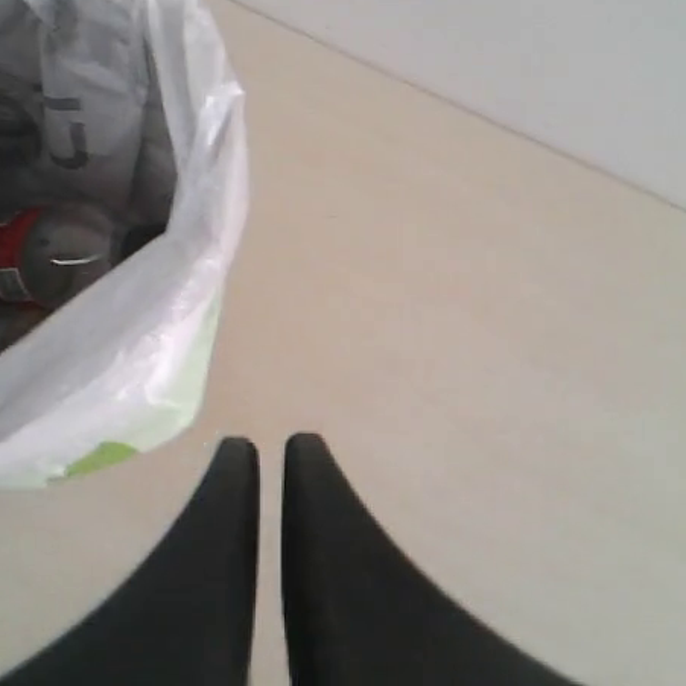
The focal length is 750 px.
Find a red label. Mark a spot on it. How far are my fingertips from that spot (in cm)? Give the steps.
Where the fingertips would meet: at (271, 489), depth ≈ 12.0 cm
Red label: at (5, 241), depth ≈ 37.9 cm
Forward = object depth − fingertip depth = 37.9 − 12.0 = 25.9 cm
Right of the fingertips ≈ -13.5 cm
Down from the fingertips ≈ -5.7 cm
Distance = √(forward² + right² + down²) = √(25.9² + (-13.5)² + (-5.7)²) = 29.8 cm
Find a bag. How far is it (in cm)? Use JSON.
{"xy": [72, 76], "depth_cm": 38.0}
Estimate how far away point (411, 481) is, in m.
0.498
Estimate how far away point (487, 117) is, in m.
0.605
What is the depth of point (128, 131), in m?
0.398
